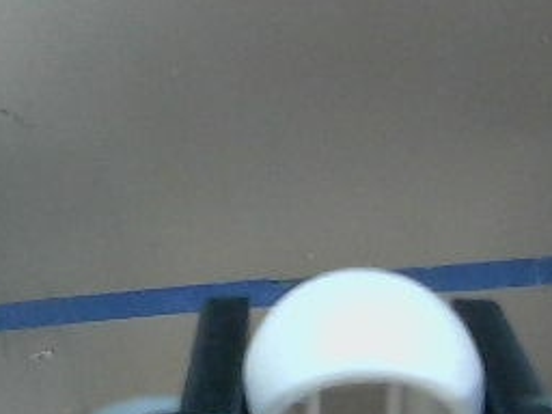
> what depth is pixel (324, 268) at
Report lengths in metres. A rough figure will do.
0.30 m
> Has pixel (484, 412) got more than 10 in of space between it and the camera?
No
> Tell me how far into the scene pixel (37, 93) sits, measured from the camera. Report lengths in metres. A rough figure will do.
0.29 m
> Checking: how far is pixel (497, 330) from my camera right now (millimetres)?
139 mm
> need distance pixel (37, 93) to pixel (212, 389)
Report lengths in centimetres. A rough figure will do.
18 cm
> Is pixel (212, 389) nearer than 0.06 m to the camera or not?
No
